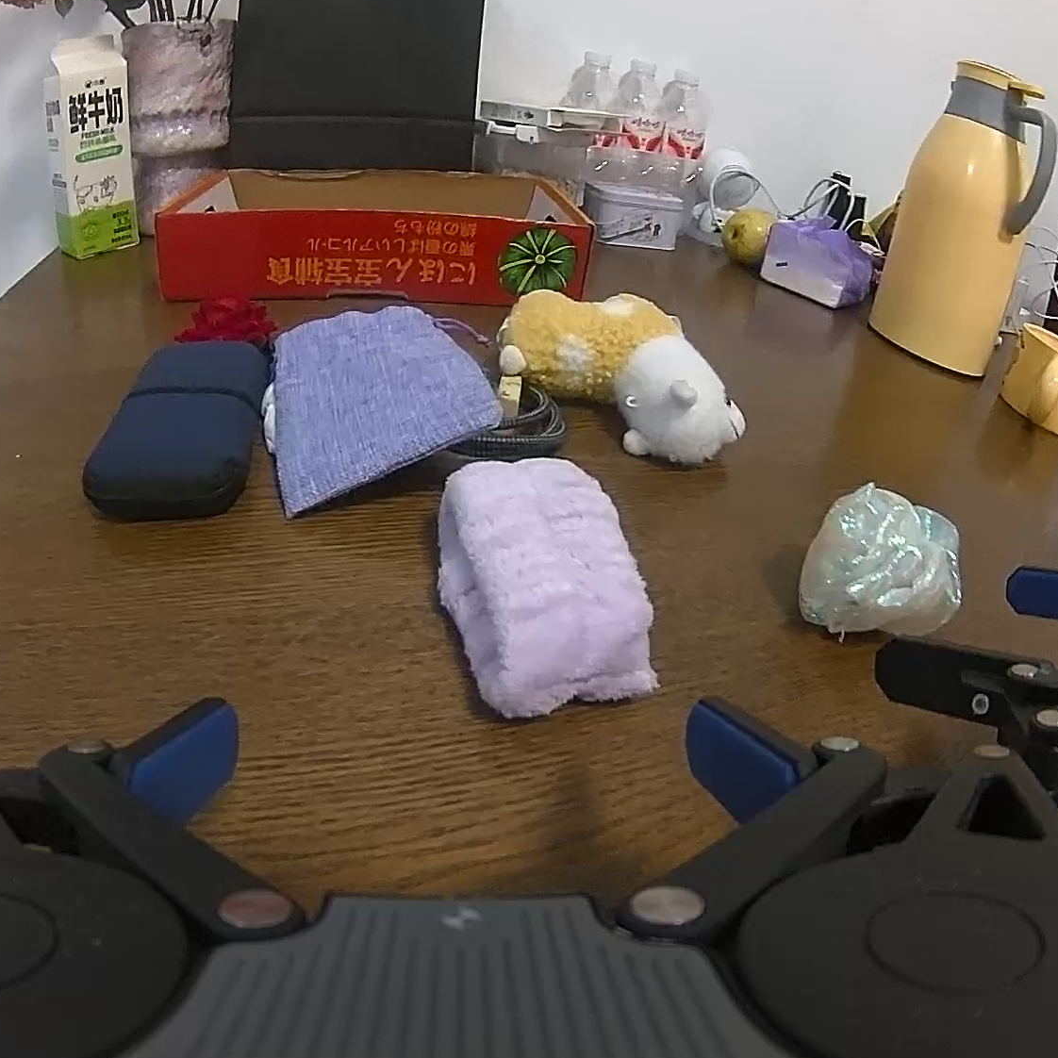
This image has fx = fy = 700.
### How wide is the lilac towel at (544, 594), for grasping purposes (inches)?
approximately 2.6 in

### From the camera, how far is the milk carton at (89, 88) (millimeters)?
approximately 504 mm

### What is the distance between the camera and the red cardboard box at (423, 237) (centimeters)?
approximately 47.4 cm

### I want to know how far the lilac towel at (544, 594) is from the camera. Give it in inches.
approximately 8.1 in

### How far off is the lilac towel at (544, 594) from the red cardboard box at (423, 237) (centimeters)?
approximately 35.7 cm

